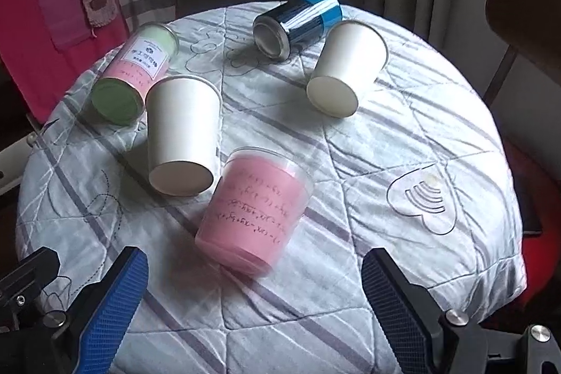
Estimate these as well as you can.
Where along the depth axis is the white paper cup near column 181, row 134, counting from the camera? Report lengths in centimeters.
24.7 centimeters
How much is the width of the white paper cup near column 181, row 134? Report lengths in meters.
0.060 meters
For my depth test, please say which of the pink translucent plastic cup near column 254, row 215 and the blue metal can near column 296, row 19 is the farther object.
The blue metal can
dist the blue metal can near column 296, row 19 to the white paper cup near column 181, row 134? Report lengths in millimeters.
212 millimeters
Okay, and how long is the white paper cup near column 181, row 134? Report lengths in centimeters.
10.3 centimeters
